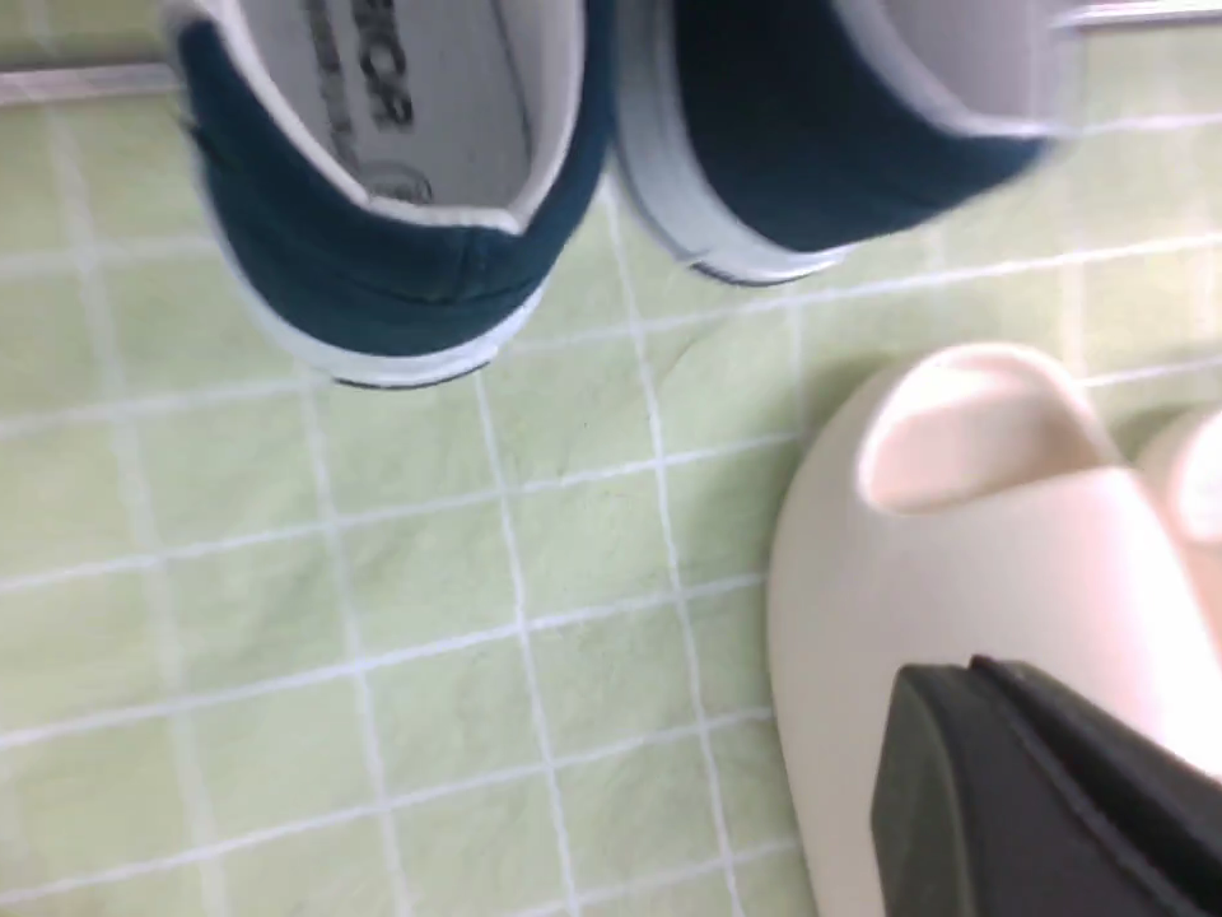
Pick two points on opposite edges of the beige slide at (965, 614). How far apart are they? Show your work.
Physical span ≈ 11.0 cm
Edge pixels: (773, 680), (1174, 543)
Span in pixels = sqrt((1174 - 773)^2 + (680 - 543)^2) = 424 px
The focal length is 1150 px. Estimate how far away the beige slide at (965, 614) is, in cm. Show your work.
Depth = focal length * physical span / span in pixels = 1150 * 11.0 / 424 = 29.8 cm
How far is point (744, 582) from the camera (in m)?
0.34
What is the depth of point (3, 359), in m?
0.29
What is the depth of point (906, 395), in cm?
32.0
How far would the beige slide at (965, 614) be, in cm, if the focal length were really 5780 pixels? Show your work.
Depth = focal length * physical span / span in pixels = 5780 * 11.0 / 424 = 150.0 cm
